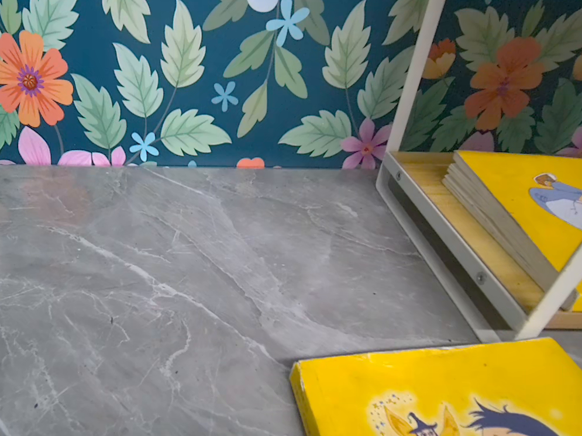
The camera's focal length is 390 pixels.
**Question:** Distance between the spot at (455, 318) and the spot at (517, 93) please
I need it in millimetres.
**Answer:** 306

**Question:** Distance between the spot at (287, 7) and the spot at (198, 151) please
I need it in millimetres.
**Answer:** 156

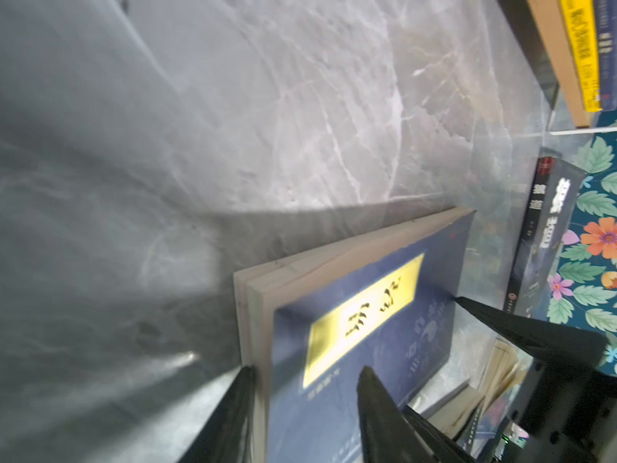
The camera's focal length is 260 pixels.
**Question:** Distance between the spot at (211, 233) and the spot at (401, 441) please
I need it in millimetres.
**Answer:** 75

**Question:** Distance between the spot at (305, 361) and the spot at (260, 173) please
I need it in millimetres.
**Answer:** 74

